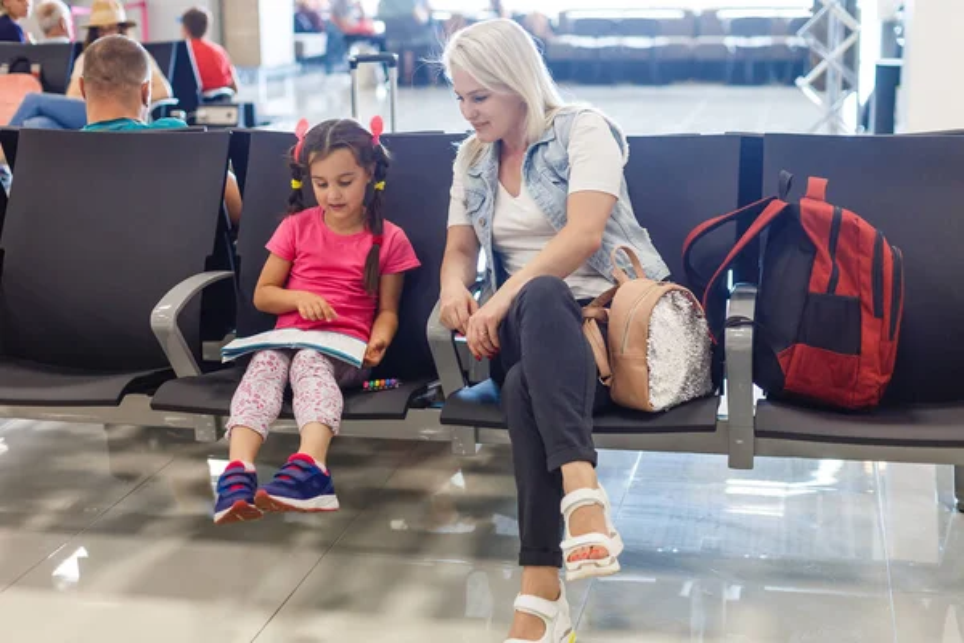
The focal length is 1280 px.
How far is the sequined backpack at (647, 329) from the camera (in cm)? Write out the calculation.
Endpoints: (630, 247), (630, 409)
Actual size ≈ 29.6 cm
Size in pixels = 409 - 247 = 162 px
Distance from the camera = focal length · actual size / size in pixels = 1280 · 29.6 / 162 = 233.9 cm
